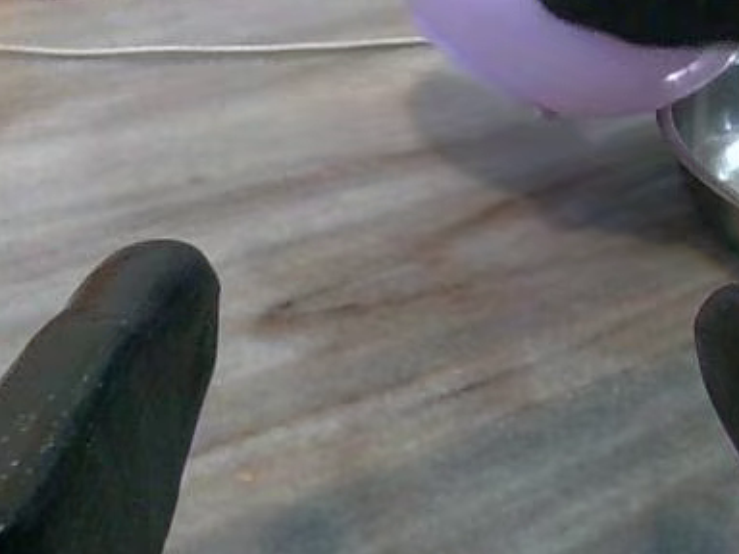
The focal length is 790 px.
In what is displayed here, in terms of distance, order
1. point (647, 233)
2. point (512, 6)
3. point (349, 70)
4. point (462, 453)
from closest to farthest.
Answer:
point (462, 453), point (512, 6), point (647, 233), point (349, 70)

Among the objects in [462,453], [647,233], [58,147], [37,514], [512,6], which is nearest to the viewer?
[37,514]

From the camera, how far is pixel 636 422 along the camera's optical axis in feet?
0.602

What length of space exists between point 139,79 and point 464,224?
0.162 meters

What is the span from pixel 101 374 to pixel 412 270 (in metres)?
0.162

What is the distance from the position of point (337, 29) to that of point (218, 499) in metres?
0.269

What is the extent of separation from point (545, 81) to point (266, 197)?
0.097 meters

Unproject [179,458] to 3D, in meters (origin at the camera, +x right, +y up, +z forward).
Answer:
(-0.022, -0.021, 0.092)

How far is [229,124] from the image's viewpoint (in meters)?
0.297

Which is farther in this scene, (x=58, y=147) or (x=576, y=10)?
(x=58, y=147)

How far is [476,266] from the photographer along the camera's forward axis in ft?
0.753

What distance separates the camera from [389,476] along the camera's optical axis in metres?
0.171

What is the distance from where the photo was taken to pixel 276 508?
6.47 inches

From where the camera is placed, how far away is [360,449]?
0.177 metres

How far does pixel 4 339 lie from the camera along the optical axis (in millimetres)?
203

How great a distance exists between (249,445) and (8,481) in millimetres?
119

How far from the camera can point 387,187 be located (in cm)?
26.3

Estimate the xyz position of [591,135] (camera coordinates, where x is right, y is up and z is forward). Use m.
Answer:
(0.086, 0.055, 0.294)

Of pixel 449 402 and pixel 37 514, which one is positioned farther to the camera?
pixel 449 402

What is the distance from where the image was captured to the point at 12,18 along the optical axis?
0.374 meters

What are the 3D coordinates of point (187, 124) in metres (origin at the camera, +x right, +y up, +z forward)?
(-0.068, 0.058, 0.296)

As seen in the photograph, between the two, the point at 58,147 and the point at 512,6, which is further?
the point at 58,147

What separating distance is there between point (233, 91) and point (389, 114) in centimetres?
6.5
